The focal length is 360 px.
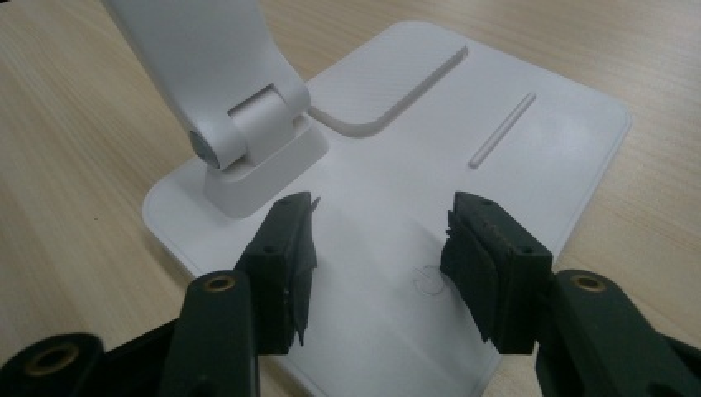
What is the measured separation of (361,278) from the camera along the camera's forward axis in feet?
0.354

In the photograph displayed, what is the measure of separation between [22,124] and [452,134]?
210 millimetres

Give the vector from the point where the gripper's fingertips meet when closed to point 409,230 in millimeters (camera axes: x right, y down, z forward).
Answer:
(10, 4, 5)

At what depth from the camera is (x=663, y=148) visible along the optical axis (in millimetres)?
156

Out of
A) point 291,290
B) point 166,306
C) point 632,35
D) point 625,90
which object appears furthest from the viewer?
point 632,35

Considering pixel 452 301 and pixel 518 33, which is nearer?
pixel 452 301

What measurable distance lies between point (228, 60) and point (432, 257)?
85mm

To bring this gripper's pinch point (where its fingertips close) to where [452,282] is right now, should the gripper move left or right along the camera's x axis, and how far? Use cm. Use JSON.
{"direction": "right", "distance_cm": 2.1}

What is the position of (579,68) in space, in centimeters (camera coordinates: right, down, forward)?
(12.5, -7.1, 19.5)

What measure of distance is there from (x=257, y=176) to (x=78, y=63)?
179 mm

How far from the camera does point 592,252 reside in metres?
0.126

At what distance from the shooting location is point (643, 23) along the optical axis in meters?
0.223

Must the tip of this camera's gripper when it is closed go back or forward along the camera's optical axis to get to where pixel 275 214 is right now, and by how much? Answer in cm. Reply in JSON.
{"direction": "back", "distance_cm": 2.7}

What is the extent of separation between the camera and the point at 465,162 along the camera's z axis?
0.135m

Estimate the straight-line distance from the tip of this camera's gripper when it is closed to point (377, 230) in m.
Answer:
0.007

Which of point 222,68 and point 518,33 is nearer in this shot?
point 222,68

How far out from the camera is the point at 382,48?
0.570 ft

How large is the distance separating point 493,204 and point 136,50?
100 millimetres

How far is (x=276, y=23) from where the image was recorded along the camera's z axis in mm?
239

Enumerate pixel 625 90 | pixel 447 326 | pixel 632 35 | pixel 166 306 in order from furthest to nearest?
1. pixel 632 35
2. pixel 625 90
3. pixel 166 306
4. pixel 447 326

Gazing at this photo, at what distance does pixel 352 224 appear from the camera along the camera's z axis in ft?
0.392

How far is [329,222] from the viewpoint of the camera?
120mm

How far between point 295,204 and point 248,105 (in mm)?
42

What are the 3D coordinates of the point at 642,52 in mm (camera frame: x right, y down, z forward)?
(167, -84, 204)

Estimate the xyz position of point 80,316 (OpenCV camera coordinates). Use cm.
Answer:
(-8.9, 3.9, 11.8)

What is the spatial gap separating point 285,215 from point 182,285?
0.210 ft

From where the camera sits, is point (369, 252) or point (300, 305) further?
point (369, 252)
